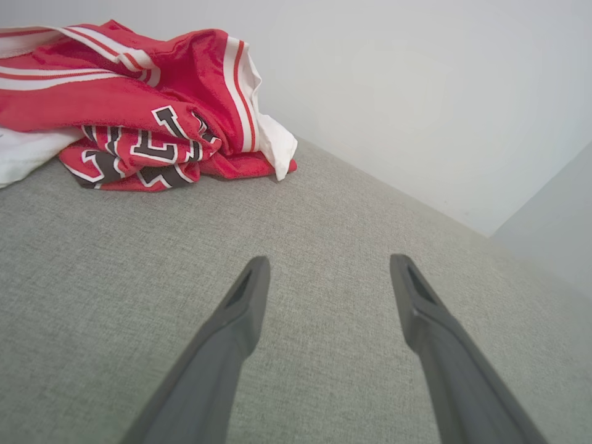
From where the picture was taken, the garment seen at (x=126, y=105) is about 21.1cm away.
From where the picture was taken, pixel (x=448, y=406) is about 5.8cm away.
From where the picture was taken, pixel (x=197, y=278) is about 20.5cm away.
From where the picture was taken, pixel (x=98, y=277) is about 18.6cm away.
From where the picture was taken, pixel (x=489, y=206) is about 68.6cm away.
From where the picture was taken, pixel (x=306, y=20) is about 50.1cm away.
